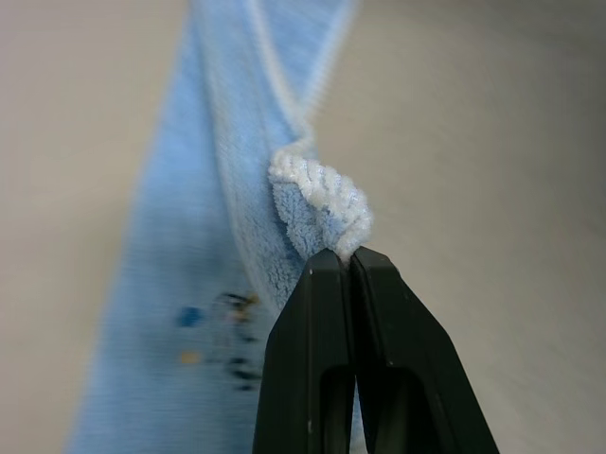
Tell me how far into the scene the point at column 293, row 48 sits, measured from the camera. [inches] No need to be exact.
9 inches

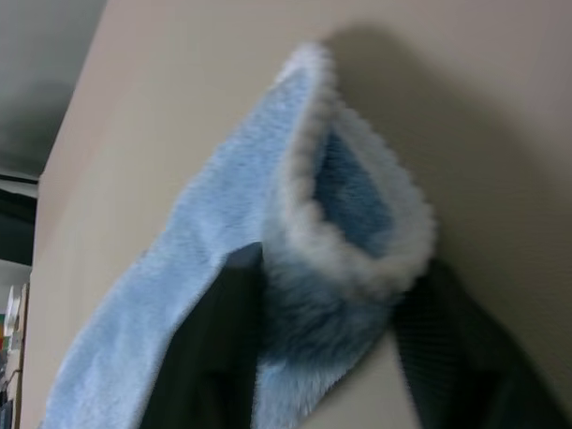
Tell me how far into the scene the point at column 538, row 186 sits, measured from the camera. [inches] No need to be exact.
3 inches

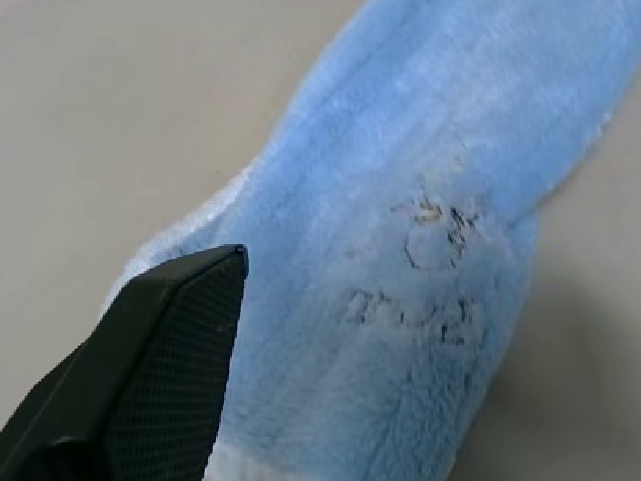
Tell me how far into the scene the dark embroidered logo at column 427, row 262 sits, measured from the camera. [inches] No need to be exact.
6 inches

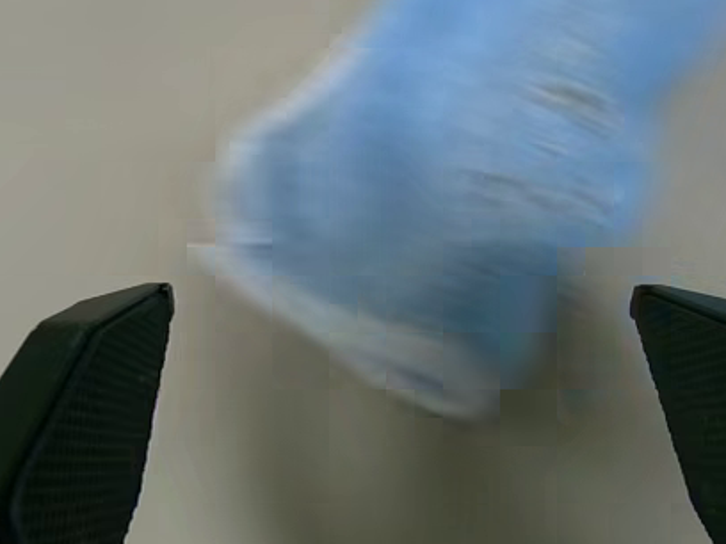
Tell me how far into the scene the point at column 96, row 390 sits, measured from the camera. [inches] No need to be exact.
3 inches

